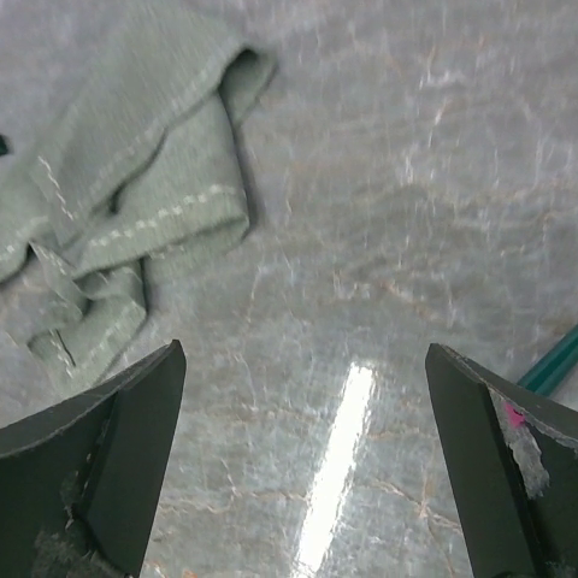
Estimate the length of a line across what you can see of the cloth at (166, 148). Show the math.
True span ≈ 33.2 cm
Edges: (20, 340), (246, 44)
Apparent span = √((246 − 20)² + (340 − 44)²) = 372 px
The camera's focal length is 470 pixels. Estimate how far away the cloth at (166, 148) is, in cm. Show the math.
Distance from the camera = focal length × true span / apparent span = 470 × 33.2 / 372 = 41.9 cm
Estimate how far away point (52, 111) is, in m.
0.507
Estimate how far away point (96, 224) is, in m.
0.405
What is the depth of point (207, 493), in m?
0.312
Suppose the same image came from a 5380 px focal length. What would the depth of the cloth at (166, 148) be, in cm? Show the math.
Distance from the camera = focal length × true span / apparent span = 5380 × 33.2 / 372 = 480.2 cm
